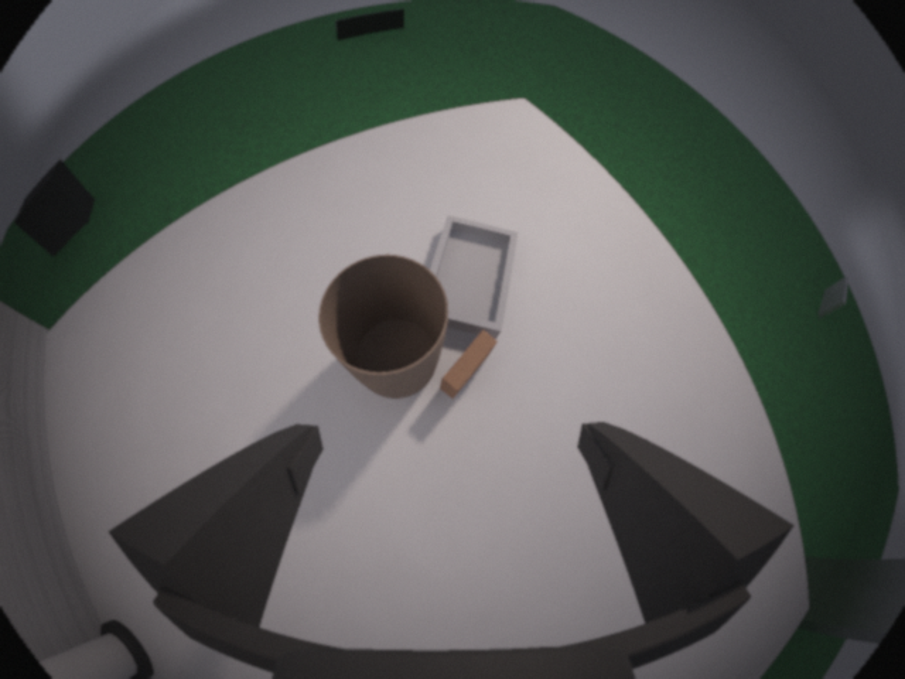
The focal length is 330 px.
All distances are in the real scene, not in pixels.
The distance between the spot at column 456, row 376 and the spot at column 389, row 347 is 73mm.
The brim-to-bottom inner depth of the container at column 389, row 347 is 97mm.
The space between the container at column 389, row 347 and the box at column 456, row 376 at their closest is 8mm.
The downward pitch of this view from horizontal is 70 deg.
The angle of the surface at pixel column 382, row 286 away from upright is 1 deg.
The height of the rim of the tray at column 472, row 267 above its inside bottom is 14mm.
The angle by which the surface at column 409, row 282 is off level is 89 deg.
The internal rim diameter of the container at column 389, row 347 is 75mm.
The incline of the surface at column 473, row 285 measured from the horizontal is 0 deg.
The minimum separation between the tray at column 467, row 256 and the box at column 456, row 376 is 10mm.
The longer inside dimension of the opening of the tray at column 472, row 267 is 98mm.
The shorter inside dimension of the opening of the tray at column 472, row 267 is 60mm.
